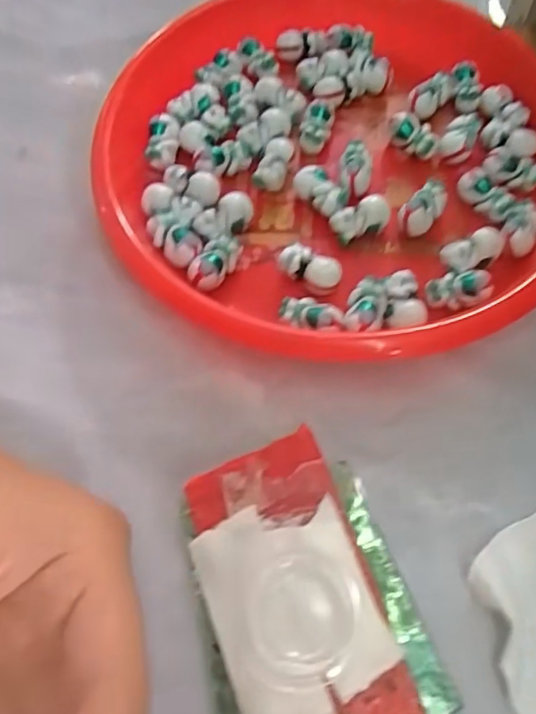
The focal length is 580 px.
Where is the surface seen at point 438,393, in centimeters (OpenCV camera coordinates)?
(6.3, 1.3, 21.0)

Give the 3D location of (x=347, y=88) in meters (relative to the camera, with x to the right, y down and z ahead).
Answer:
(0.037, -0.125, 0.260)

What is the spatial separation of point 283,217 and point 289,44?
0.097m

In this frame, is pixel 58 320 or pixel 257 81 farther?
pixel 257 81

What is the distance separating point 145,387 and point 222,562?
6.9 cm

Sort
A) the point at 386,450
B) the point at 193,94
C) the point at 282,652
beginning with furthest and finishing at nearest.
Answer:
the point at 193,94 → the point at 386,450 → the point at 282,652

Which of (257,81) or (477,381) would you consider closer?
(477,381)

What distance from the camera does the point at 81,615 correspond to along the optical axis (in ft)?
0.470

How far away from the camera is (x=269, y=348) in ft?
0.631

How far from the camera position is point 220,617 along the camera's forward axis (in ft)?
0.594

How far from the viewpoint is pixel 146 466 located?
20.2cm

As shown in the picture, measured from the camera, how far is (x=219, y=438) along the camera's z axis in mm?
204

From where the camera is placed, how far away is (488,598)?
177mm

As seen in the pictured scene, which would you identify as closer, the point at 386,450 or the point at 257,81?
the point at 386,450

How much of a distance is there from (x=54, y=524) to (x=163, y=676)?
0.204 ft

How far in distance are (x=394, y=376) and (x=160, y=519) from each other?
96 mm

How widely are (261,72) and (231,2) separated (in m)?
0.035

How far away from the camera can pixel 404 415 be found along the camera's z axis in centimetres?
20.8

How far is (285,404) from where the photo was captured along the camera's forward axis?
8.22 inches

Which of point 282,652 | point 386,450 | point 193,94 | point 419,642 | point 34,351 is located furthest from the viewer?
point 193,94

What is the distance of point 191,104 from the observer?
0.256 m

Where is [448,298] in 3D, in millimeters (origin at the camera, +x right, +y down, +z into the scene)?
(68, -22, 212)

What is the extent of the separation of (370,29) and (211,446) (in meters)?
0.219
